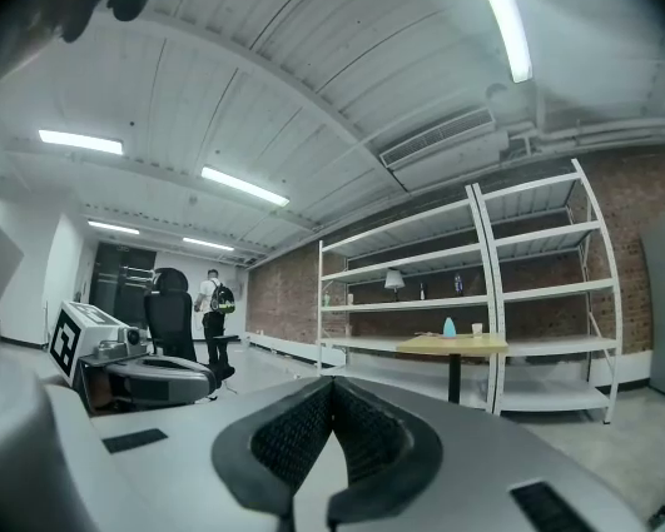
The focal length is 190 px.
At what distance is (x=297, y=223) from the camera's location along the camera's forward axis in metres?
3.701

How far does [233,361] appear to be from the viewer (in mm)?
3189

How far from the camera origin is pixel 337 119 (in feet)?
5.409

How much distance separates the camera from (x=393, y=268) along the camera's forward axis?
6.667 feet

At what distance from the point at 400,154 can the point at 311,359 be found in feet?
11.404

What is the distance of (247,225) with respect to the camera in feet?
13.097

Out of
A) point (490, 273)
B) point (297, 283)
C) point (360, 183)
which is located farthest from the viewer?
point (297, 283)

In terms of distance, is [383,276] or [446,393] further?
[383,276]

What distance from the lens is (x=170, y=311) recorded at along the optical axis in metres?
0.903

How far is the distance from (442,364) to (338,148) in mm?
2851

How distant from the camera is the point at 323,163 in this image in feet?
7.835

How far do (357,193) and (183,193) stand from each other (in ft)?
9.688

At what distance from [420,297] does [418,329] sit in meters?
0.404

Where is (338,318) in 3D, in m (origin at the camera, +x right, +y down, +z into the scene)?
(0.102, 0.869, 3.041)

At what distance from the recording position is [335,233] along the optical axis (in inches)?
141.62

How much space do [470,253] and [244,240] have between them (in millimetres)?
4843

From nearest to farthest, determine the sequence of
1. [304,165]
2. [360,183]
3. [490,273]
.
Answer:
1. [490,273]
2. [304,165]
3. [360,183]

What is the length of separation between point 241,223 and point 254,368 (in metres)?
2.947

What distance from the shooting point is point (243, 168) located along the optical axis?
2.378 m

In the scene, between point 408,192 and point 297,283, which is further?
point 297,283

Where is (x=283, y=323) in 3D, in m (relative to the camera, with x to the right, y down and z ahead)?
(-1.132, 1.317, 4.156)

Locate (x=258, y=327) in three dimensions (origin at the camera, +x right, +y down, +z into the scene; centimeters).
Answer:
(-212.0, 172.7, 502.7)

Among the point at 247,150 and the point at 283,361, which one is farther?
the point at 283,361
